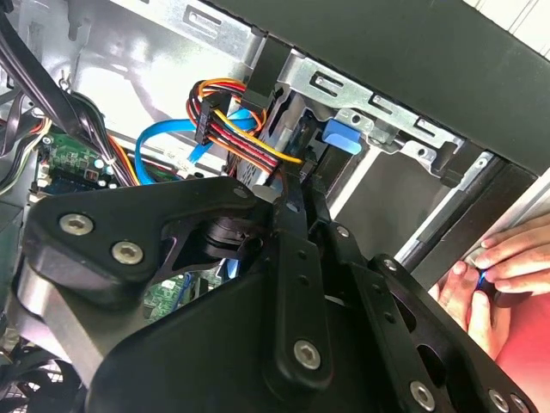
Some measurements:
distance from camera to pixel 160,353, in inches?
Around 2.4 in
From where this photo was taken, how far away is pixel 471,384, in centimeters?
Around 8.2 cm
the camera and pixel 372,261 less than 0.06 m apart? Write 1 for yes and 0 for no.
0
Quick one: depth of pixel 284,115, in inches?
Around 6.8 in
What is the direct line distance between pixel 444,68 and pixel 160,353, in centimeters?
Around 12.4 cm
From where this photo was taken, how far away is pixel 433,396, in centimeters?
Around 6.7 cm
